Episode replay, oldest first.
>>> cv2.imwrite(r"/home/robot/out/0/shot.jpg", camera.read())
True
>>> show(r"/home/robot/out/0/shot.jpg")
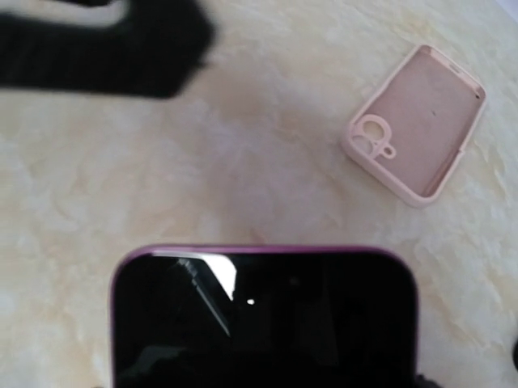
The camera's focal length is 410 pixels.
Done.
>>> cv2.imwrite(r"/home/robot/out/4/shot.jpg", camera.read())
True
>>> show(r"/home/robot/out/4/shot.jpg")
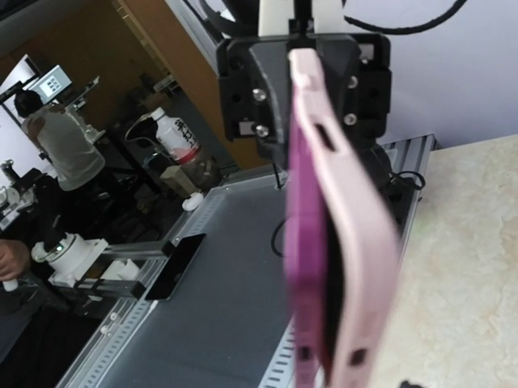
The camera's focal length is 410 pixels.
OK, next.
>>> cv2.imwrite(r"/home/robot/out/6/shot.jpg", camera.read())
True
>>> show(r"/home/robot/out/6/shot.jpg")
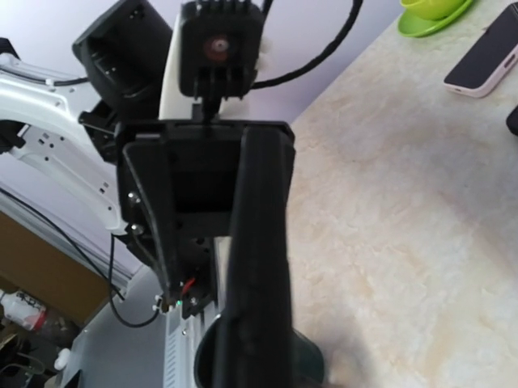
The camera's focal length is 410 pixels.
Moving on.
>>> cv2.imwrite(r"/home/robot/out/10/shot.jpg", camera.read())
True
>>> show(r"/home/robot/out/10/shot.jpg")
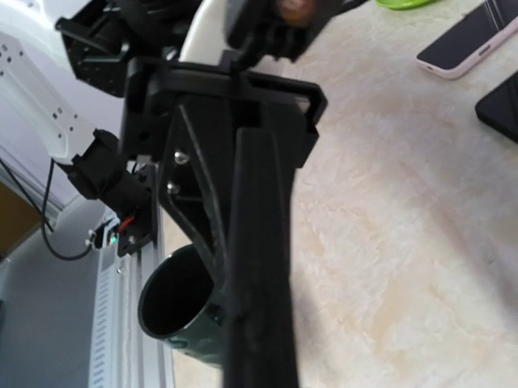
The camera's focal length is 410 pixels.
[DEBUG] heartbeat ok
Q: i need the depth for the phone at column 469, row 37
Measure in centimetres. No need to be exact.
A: 43 centimetres
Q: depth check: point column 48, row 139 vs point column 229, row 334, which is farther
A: Point column 48, row 139
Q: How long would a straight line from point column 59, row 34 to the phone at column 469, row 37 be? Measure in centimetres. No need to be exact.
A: 43 centimetres
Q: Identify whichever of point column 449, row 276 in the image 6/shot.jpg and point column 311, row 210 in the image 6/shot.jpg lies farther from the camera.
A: Point column 311, row 210 in the image 6/shot.jpg
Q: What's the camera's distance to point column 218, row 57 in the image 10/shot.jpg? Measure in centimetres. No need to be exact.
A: 19 centimetres
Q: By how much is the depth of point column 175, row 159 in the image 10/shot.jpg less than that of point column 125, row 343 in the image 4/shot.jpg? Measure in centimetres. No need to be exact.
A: 50 centimetres
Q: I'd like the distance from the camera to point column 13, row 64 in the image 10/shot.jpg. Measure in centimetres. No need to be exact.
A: 42 centimetres
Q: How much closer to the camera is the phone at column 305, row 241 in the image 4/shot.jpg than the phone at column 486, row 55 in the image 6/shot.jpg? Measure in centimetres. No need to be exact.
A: 33 centimetres
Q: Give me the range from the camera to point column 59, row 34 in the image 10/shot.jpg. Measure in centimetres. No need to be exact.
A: 27 centimetres
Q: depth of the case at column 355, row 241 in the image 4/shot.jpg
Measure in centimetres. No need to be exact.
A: 9 centimetres
